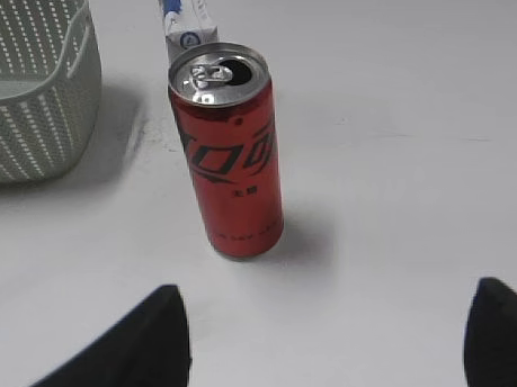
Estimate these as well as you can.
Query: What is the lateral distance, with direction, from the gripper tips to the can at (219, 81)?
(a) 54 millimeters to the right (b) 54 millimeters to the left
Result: b
